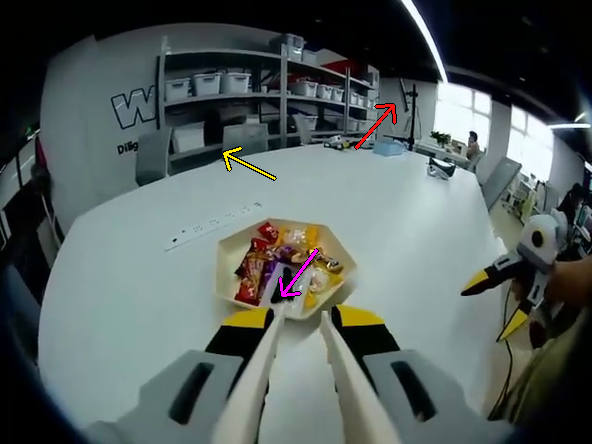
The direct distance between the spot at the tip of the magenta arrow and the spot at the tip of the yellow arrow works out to 1856 mm.
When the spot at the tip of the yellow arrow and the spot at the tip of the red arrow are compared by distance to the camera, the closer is the spot at the tip of the yellow arrow.
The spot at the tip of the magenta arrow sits 226 mm from the camera.
